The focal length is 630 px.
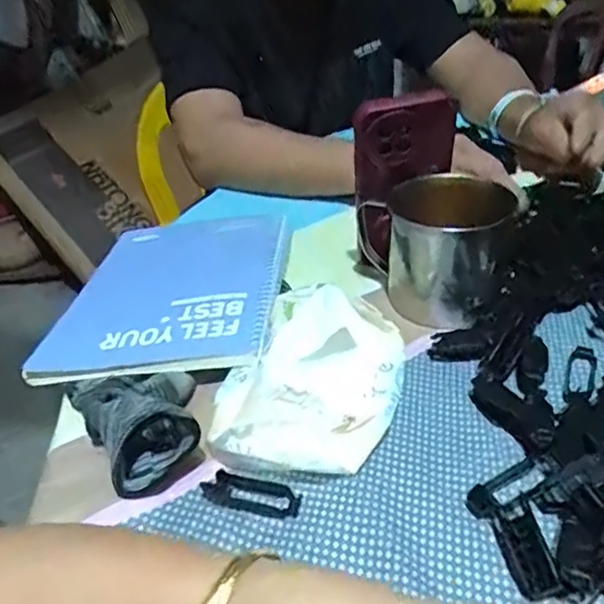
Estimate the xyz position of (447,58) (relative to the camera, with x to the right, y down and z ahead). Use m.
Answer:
(0.216, -0.360, 0.932)

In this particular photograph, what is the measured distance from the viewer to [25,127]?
228.8 cm

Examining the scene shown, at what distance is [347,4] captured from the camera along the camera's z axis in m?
1.03

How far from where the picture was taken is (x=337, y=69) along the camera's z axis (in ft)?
3.68

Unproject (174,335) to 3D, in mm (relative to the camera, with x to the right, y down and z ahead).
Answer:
(-93, 25, 463)

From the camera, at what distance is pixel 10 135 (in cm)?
241.2

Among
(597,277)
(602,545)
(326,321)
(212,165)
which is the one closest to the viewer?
(602,545)

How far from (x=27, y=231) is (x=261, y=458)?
2.53m

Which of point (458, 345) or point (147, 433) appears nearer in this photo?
point (147, 433)

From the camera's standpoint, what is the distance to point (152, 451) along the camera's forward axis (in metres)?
0.38

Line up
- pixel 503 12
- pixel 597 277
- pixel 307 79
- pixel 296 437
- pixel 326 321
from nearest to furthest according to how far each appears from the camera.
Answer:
pixel 296 437 < pixel 326 321 < pixel 597 277 < pixel 307 79 < pixel 503 12

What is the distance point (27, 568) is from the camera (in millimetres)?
257

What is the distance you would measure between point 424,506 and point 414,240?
0.668 feet

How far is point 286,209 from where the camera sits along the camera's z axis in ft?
2.30

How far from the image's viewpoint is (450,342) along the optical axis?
45.2 centimetres

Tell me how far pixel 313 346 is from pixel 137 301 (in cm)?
34.8

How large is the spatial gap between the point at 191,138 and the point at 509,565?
2.372 feet

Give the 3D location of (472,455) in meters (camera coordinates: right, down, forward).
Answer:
(0.101, 0.091, 0.373)

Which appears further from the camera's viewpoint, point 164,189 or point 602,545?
point 164,189

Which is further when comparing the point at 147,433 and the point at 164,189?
the point at 164,189

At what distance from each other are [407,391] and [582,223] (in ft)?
0.87

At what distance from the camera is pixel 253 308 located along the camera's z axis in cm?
47.5
